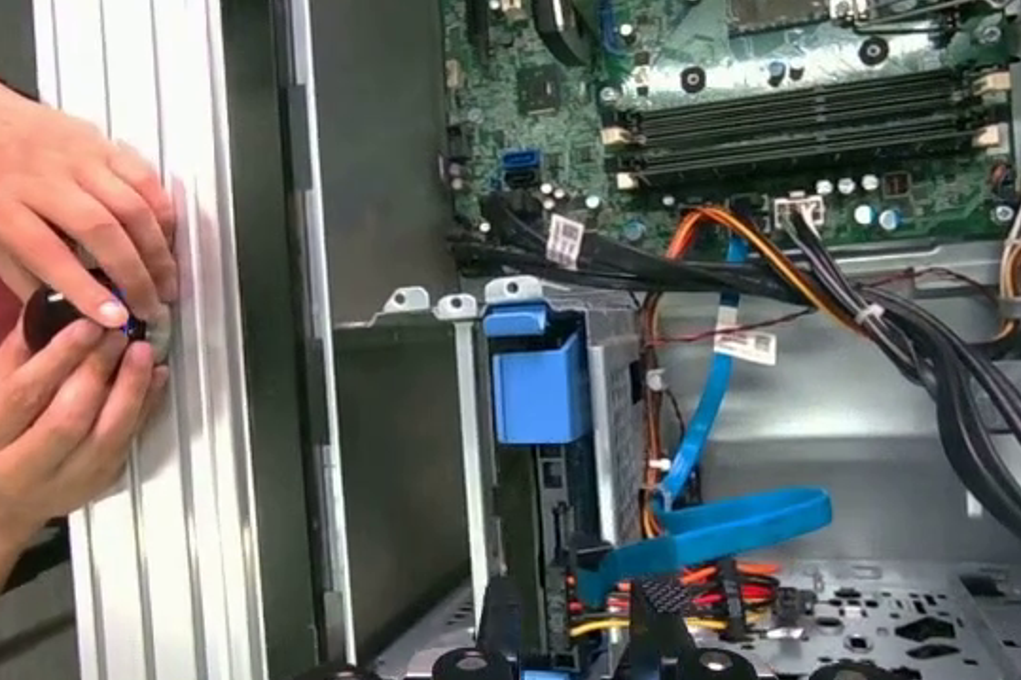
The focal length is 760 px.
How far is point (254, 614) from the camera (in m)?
0.45
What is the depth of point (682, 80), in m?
0.34
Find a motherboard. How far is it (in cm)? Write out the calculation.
Position in the image: (766, 38)
Edge pixels: (446, 55), (1012, 55)
Apparent size = 1012 − 446 = 566 px
Actual size ≈ 24.9 cm
Distance from the camera = focal length × actual size ÷ apparent size = 760 × 24.9 ÷ 566 = 33.4 cm
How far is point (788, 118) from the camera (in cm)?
32.1
